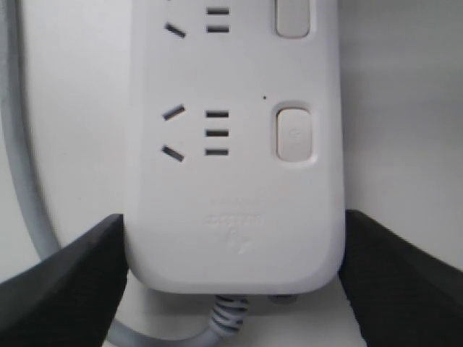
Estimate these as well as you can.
What's the move from fingertips to the strip near (231, 217), per gripper axis? (Unit: inches)
Answer: left: 0.0, up: 0.6 and back: 0.2
